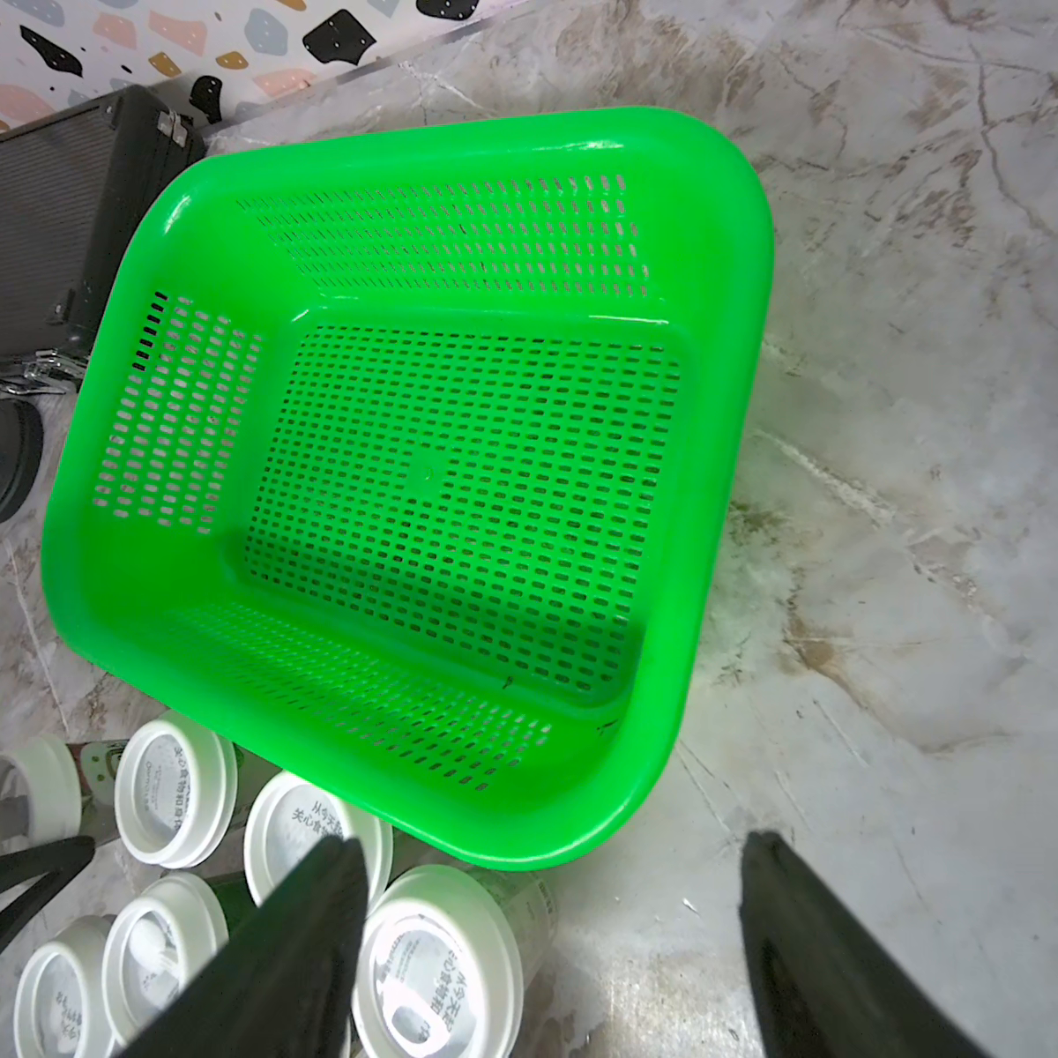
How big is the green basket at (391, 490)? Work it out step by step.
True span ≈ 26.6 cm
Edge pixels: (327, 788), (469, 124)
Apparent span = √((469 - 327)² + (788 - 124)²) = 679 px
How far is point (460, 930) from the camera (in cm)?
22.0
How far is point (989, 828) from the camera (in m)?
0.225
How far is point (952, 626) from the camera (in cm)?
24.1
